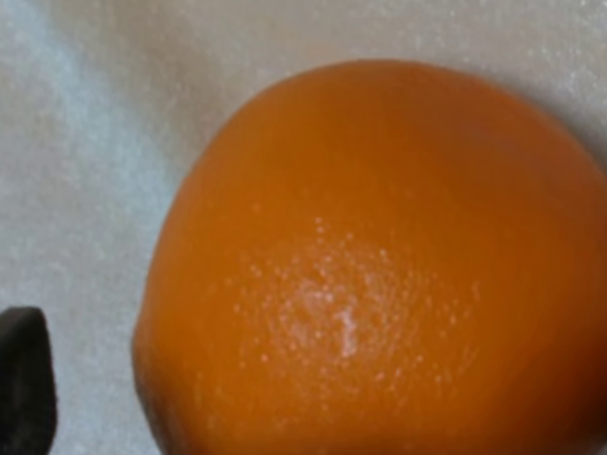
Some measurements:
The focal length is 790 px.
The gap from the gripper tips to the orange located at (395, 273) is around 3.0 cm.
